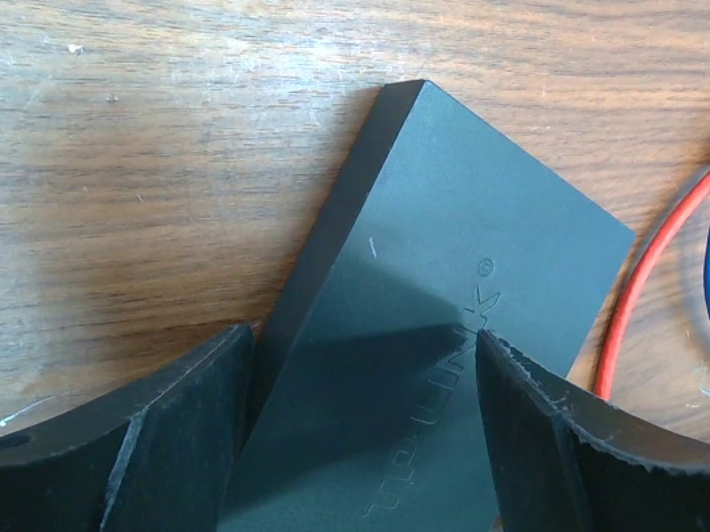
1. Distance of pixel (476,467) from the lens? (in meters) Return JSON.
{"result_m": 0.169}
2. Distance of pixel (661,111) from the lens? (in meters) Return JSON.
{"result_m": 0.198}
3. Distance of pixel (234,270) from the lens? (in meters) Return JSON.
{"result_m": 0.149}
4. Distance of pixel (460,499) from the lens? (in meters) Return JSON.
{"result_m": 0.169}
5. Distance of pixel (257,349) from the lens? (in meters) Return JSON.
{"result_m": 0.153}
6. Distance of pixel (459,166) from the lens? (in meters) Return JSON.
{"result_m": 0.139}
